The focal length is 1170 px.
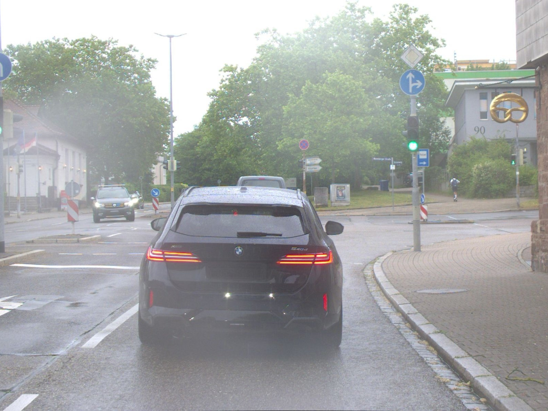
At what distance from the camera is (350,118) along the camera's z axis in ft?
251

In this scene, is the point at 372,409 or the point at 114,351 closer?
the point at 372,409

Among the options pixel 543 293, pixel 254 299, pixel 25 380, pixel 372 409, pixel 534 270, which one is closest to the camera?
pixel 372 409

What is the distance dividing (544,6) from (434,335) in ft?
25.4

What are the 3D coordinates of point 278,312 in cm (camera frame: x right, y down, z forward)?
(4, 89, 991)

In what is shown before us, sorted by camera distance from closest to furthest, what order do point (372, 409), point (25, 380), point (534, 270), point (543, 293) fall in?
point (372, 409), point (25, 380), point (543, 293), point (534, 270)

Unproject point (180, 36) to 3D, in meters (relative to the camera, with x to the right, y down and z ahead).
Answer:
(-5.45, -9.78, 68.43)

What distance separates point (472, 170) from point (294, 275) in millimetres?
71130

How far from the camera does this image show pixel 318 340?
390 inches

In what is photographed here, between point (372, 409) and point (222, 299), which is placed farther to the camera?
point (222, 299)

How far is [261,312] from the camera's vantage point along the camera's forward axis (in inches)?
388

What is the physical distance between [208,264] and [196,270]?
0.12 meters

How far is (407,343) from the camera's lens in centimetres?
1180

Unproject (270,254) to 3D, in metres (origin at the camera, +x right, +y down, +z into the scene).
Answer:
(-0.03, 0.41, 9.91)

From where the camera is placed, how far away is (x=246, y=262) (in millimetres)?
9923

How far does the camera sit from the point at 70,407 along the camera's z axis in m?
8.10

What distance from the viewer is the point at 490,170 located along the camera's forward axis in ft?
246

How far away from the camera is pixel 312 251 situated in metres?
9.96

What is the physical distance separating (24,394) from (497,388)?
3487mm

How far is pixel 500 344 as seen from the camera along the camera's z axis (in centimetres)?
1089

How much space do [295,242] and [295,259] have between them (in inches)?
5.5

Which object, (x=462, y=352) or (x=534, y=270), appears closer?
(x=462, y=352)

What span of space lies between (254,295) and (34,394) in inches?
84.5
